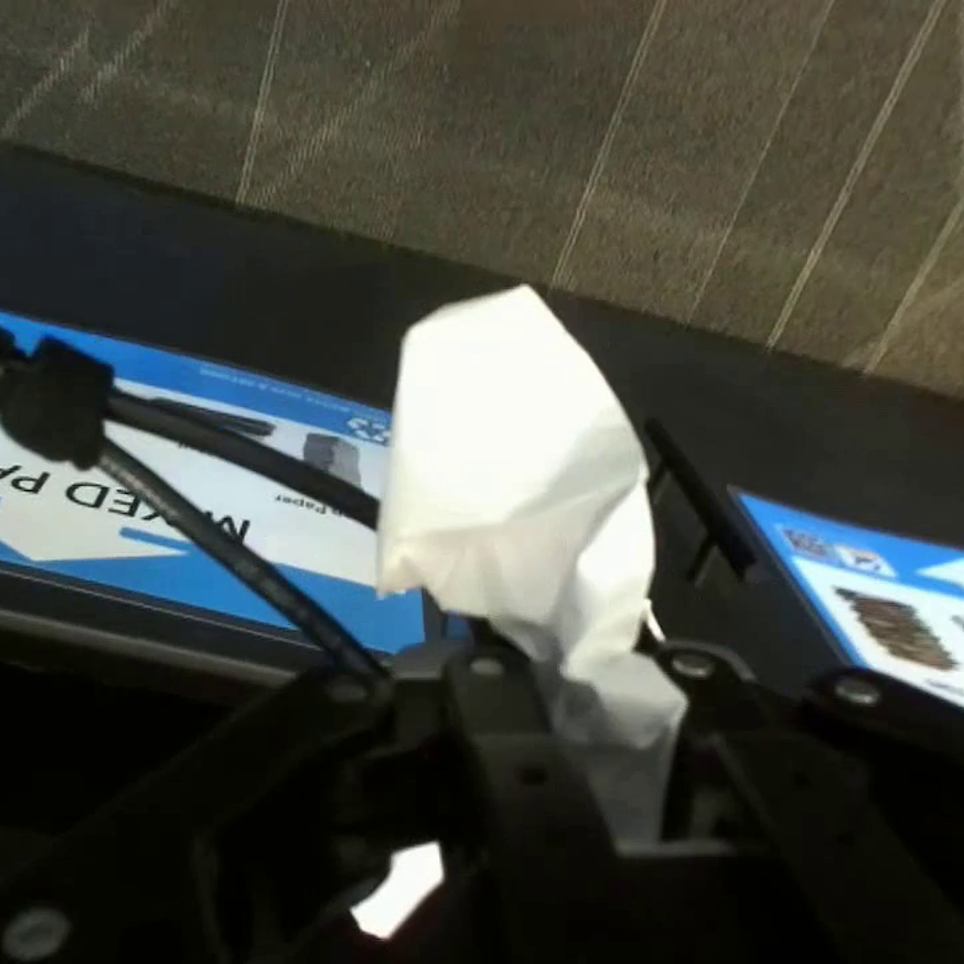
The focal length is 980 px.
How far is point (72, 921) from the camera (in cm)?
8.1
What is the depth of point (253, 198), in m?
0.891
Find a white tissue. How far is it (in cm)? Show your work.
Position in the image: (516, 530)
Edges: (428, 588), (654, 550)
Span in pixels = √((654 - 428)² + (588 - 550)²) = 229 px
Physical span ≈ 3.1 cm
Distance from the camera = focal length × physical span / span in pixels = 980 × 3.1 / 229 = 13.3 cm
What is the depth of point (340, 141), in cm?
86.8
